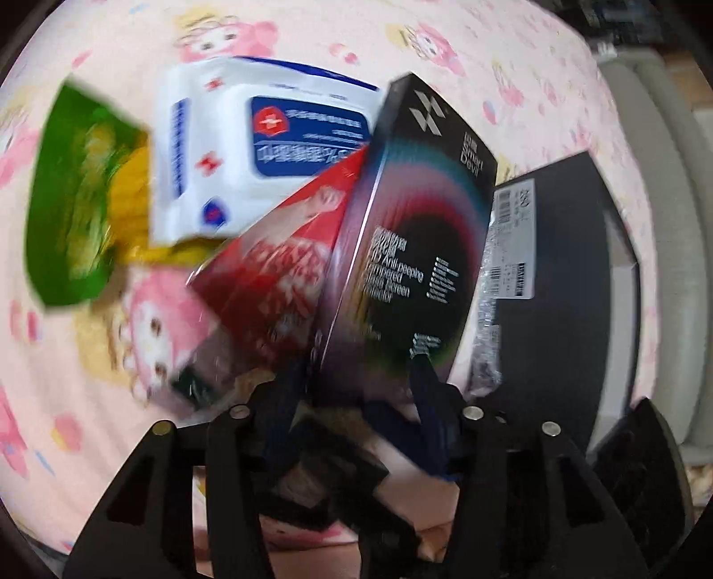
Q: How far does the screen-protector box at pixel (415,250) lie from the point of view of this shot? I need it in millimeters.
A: approx. 140 mm
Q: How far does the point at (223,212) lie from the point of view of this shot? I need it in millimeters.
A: approx. 101 mm
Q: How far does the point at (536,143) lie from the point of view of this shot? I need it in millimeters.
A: approx. 259 mm
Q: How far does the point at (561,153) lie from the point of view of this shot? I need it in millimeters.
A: approx. 290 mm
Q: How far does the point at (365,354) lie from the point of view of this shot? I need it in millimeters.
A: approx. 133 mm
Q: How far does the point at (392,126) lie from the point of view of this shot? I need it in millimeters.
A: approx. 124 mm
